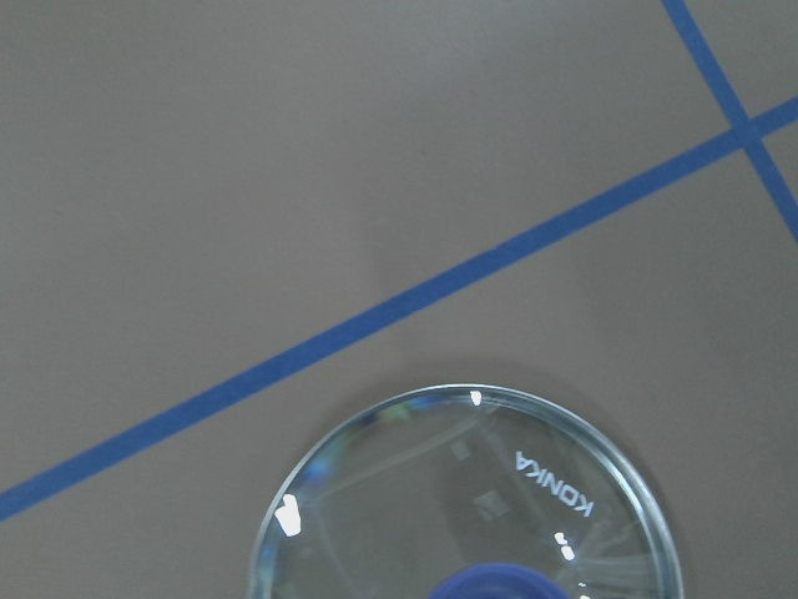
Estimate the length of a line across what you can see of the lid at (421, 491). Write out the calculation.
True span ≈ 15.7 cm
Opposite edges: (279, 491), (650, 491)
Apparent span = 650 - 279 = 371 px
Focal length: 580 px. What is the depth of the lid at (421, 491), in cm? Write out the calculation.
Depth = focal length · true span / apparent span = 580 · 15.7 / 371 = 24.5 cm
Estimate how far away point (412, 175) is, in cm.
25.6
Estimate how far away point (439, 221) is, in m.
0.255
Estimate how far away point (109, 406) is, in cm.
23.8
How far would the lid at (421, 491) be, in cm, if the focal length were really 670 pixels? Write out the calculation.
Depth = focal length · true span / apparent span = 670 · 15.7 / 371 = 28.4 cm
